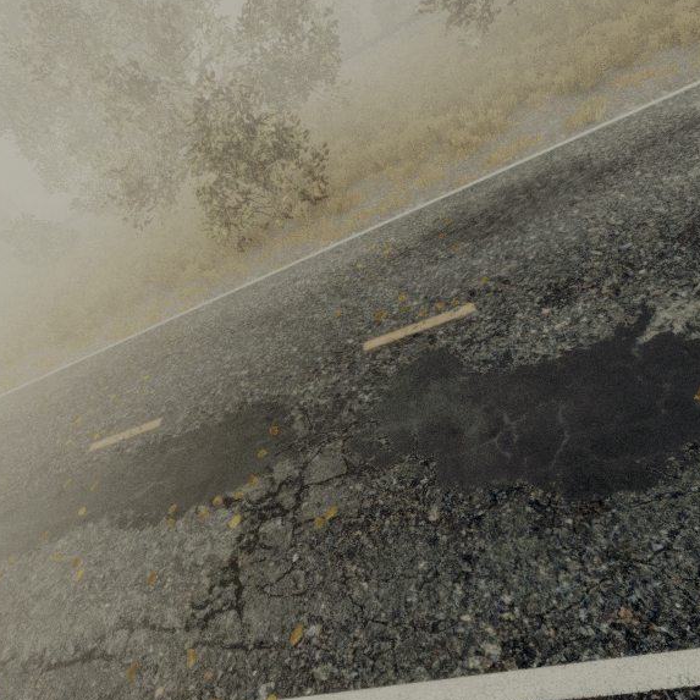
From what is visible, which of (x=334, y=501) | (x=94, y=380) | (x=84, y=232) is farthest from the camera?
(x=84, y=232)

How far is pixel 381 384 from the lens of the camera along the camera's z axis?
473 centimetres

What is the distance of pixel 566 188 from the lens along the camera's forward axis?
5.84 m

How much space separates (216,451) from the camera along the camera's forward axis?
5239 mm

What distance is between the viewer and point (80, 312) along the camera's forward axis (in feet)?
40.8

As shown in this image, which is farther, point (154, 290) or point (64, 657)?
point (154, 290)

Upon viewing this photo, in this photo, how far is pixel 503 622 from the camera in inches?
108

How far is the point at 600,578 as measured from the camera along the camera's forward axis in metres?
2.66

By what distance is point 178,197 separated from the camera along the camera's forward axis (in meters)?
18.0

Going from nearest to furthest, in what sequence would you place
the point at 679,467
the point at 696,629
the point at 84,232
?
1. the point at 696,629
2. the point at 679,467
3. the point at 84,232

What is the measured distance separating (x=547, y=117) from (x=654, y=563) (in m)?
8.87

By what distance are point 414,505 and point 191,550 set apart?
2.61m

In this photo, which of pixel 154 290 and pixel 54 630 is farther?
pixel 154 290

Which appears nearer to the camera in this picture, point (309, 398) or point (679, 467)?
point (679, 467)

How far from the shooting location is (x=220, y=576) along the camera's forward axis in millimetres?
3986

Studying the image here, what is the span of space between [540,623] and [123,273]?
1467 centimetres

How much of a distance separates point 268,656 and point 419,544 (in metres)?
1.59

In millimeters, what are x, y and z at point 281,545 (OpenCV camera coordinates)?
(-681, 1955, 3903)

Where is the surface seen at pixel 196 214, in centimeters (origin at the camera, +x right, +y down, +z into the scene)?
(-546, -482, 1413)

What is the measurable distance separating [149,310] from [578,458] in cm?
1073

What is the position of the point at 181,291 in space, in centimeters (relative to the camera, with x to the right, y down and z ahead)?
(-463, -161, 1090)

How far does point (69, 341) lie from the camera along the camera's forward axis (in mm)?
12229

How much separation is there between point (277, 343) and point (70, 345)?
891cm
